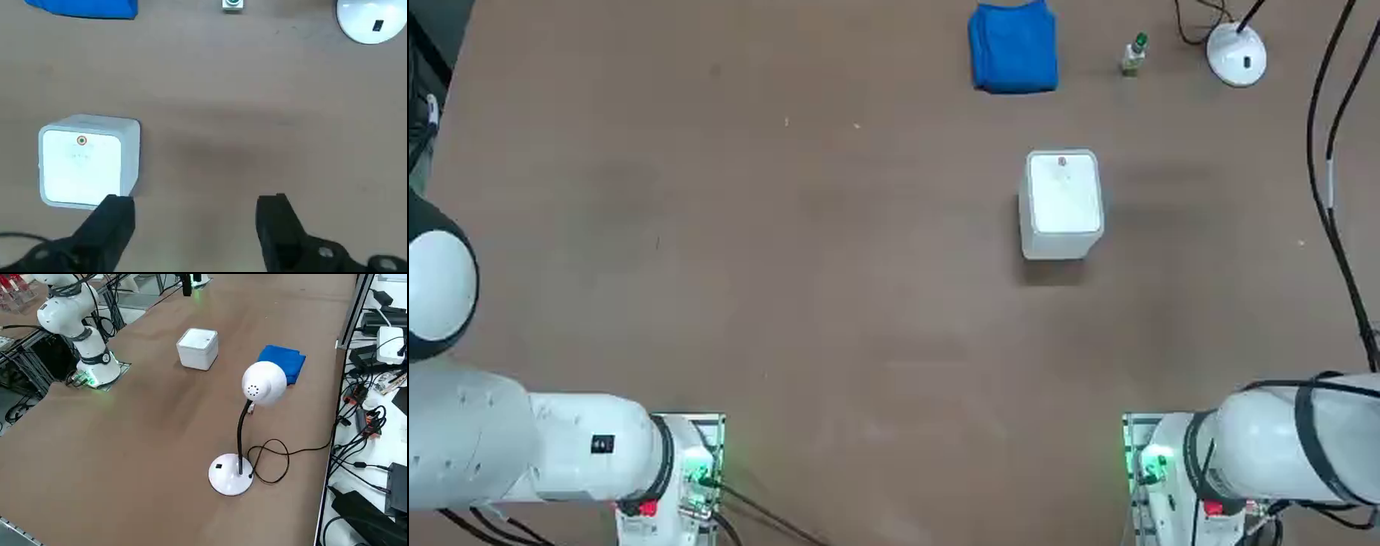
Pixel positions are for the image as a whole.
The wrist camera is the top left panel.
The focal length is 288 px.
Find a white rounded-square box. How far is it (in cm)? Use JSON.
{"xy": [87, 160], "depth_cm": 48.9}
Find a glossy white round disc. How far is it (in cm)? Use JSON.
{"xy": [361, 7], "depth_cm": 53.6}
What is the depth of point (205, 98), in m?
0.59
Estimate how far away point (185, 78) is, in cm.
57.8
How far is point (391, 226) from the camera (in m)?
0.64
